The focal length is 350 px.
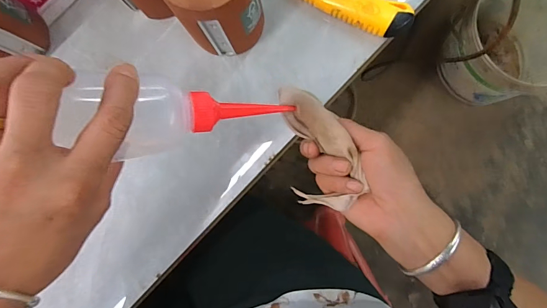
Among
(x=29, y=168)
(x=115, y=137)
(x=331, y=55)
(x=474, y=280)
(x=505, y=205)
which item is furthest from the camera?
(x=505, y=205)

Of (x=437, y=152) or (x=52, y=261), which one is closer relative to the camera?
(x=52, y=261)

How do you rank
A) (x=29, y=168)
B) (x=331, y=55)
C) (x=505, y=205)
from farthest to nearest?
1. (x=505, y=205)
2. (x=331, y=55)
3. (x=29, y=168)

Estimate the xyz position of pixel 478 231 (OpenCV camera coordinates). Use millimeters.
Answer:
(642, 242, 1032)

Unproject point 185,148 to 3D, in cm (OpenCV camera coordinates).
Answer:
(-8.8, -0.6, 36.6)

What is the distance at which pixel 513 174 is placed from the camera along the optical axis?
104.7cm

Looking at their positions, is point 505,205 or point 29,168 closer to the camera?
point 29,168

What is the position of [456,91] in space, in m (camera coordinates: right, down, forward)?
(0.576, -0.196, 1.040)

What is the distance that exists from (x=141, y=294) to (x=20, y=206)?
21.3cm

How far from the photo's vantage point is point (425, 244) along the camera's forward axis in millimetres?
265

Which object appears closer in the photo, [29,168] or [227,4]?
[29,168]

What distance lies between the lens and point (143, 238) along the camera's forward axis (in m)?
0.362

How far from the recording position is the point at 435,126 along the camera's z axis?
1055 millimetres

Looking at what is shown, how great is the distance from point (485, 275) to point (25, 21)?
0.471m

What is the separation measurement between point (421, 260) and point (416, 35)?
940mm

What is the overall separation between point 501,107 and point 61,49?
1.147 meters

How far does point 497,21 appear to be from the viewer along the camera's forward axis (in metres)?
0.973

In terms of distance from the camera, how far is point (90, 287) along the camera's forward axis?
14.25 inches

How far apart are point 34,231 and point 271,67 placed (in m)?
0.252

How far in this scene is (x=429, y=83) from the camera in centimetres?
107.0

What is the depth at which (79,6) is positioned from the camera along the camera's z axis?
396 mm

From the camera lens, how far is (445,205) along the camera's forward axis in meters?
1.031

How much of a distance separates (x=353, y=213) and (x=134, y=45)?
0.283 meters
